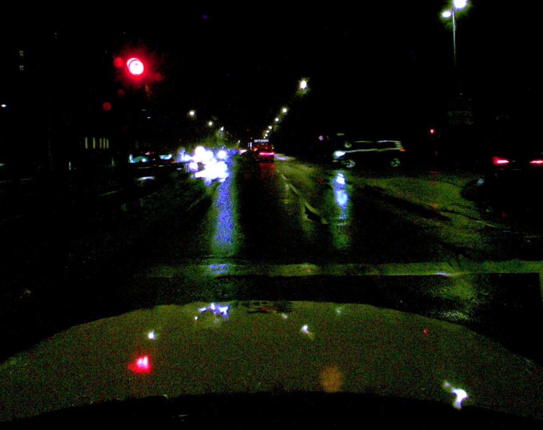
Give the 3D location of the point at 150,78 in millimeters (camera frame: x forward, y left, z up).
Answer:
(8535, 2706, 2978)

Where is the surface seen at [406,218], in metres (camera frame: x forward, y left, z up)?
(8.88, -2.91, -0.05)

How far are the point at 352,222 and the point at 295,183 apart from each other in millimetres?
8831

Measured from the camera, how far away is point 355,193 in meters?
13.5

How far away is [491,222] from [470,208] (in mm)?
1812

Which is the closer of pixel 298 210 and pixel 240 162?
pixel 298 210

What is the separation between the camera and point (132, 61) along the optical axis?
8.21m

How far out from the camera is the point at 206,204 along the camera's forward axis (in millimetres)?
11532

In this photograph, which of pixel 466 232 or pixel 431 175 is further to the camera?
pixel 431 175

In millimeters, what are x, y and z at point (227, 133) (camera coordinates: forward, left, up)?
(41336, 4586, 8439)

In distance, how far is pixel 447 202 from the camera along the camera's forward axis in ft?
37.0

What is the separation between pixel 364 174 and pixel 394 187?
655cm

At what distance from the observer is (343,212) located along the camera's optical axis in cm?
993

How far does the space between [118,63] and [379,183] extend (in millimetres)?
11532

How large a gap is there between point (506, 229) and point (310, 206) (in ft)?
15.4

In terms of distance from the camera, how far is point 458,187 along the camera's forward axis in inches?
579

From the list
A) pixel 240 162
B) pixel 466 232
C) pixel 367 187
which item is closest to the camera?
pixel 466 232

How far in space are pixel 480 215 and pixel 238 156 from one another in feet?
112

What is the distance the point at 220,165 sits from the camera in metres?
41.8

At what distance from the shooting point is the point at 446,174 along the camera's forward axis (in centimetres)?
2022

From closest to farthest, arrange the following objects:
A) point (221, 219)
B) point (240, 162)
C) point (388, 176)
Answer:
1. point (221, 219)
2. point (388, 176)
3. point (240, 162)

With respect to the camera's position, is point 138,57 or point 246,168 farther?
point 246,168

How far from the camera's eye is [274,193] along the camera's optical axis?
1383cm
